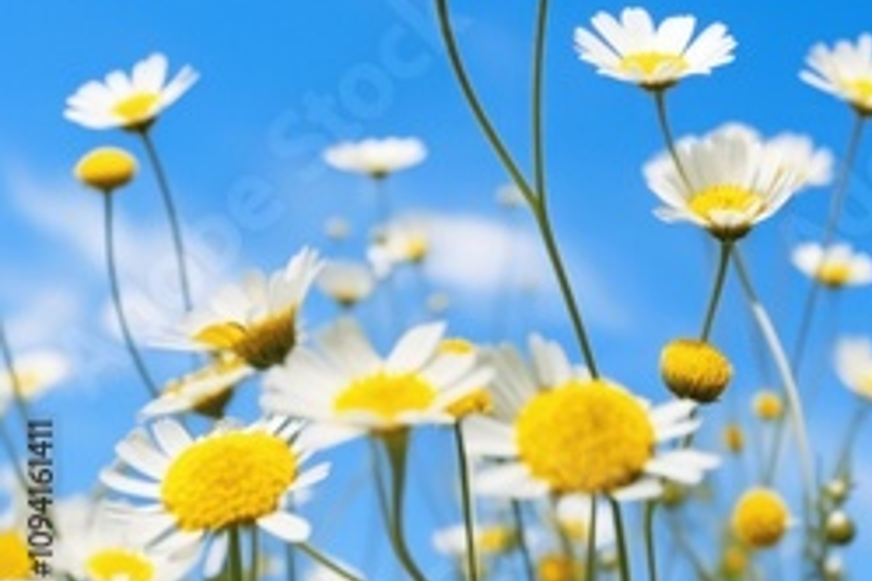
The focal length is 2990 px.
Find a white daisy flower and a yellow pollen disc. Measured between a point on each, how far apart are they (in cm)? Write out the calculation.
White daisy flower: at (576, 432), depth ~ 35.0 cm
Yellow pollen disc: at (586, 435), depth ~ 35.0 cm
Offset across the image ~ 0.1 cm
Depth offset = 35.0 - 35.0 = 0.0 cm
Distance = sqrt(offset across the image**2 + depth offset**2) = sqrt(0.1**2 + 0.0**2) = 0.1 cm
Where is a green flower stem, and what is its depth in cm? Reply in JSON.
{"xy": [506, 152], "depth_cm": 38.7}
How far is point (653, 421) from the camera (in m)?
0.354
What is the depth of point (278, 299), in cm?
40.5
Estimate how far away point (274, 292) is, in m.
0.404
